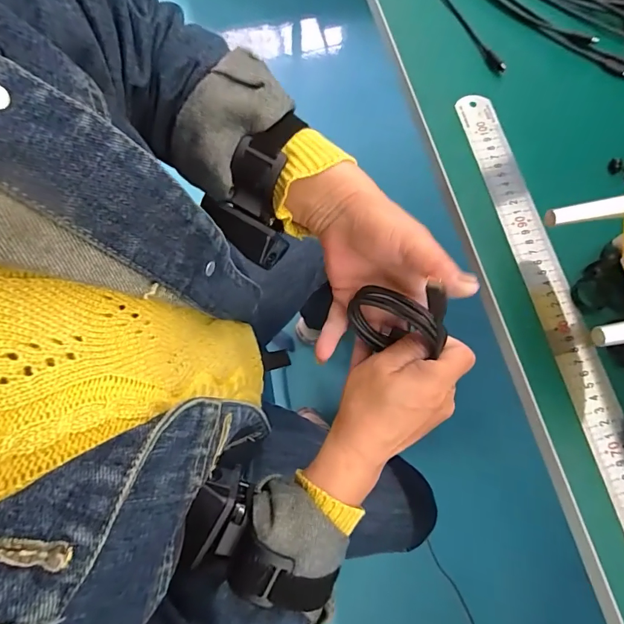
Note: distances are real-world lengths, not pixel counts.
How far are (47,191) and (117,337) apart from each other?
0.07 meters

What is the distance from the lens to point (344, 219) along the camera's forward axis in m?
0.27

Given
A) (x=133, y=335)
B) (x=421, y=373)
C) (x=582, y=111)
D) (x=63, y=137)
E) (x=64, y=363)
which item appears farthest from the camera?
(x=582, y=111)

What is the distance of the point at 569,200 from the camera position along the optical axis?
0.40 m

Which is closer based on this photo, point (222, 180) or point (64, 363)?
point (64, 363)

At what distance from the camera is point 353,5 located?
1.61 m

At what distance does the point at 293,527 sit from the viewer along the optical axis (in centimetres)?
25.1

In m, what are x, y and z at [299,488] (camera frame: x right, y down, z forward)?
(-0.006, 0.113, 0.267)

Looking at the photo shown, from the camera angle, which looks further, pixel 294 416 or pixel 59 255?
pixel 294 416

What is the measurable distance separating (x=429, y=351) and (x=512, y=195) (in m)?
0.19

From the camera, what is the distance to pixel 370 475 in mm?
270

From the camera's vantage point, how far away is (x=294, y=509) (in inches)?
10.11

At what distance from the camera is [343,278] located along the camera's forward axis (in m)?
0.29

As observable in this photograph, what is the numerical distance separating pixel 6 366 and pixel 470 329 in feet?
3.48

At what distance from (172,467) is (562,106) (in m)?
0.48

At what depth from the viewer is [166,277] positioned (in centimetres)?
18.3

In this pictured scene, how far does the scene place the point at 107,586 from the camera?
15.4 cm

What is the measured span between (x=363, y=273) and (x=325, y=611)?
226 millimetres

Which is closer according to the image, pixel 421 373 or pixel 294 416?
pixel 421 373

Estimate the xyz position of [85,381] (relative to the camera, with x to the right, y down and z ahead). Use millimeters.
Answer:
(-87, 27, 169)

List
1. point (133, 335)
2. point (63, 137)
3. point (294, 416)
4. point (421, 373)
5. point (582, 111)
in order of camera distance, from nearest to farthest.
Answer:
1. point (63, 137)
2. point (133, 335)
3. point (421, 373)
4. point (582, 111)
5. point (294, 416)

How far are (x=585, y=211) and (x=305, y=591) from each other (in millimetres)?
261

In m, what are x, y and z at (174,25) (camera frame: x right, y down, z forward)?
(-0.088, -0.186, 0.272)
